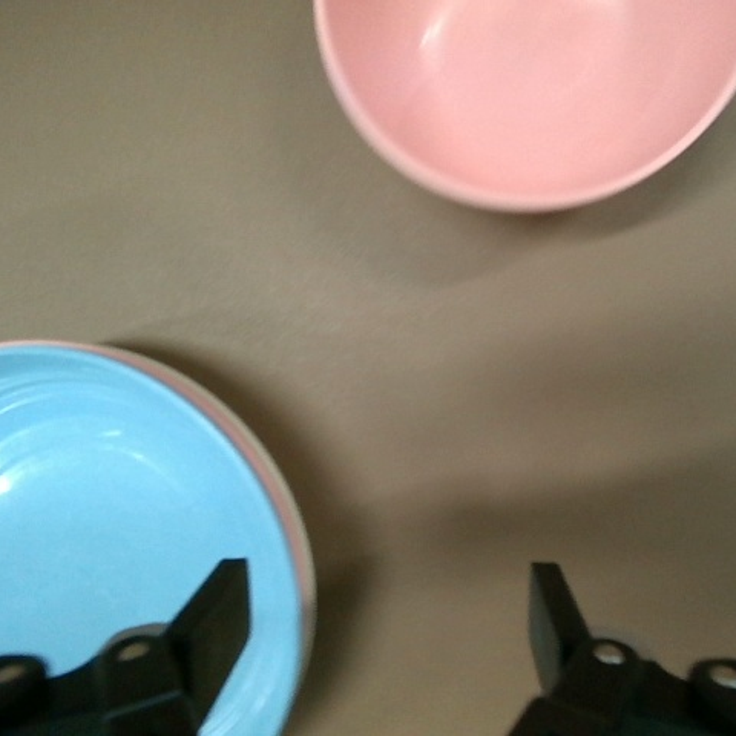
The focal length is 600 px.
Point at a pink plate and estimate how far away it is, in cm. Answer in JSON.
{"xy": [519, 106], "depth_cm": 22.6}
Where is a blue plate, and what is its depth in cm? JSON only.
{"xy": [94, 497], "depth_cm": 25.7}
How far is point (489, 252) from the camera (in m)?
0.24
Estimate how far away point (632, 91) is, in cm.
21.4
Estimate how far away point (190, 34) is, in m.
0.25
